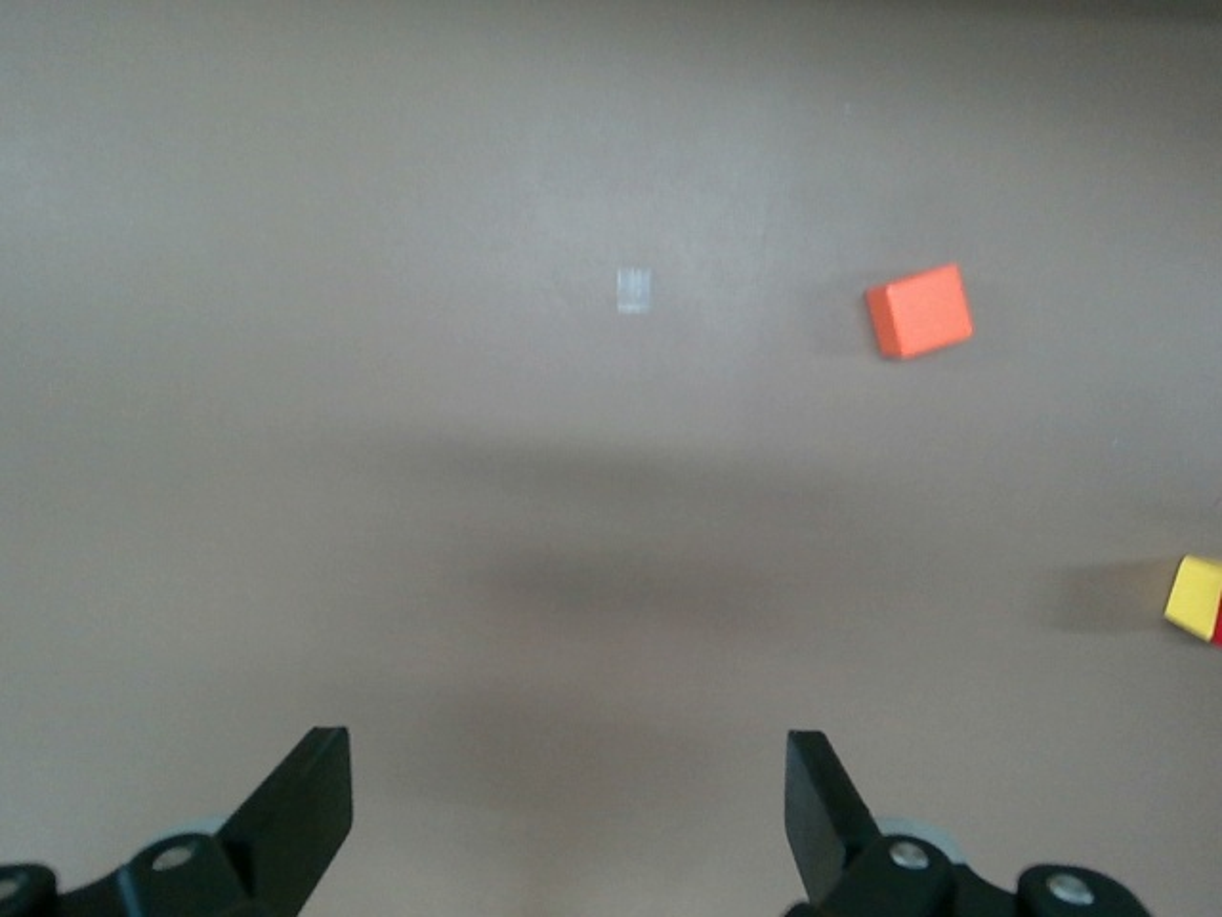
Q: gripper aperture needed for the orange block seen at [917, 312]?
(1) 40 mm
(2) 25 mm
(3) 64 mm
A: (3) 64 mm
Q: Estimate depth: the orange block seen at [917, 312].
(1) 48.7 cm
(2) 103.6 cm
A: (1) 48.7 cm
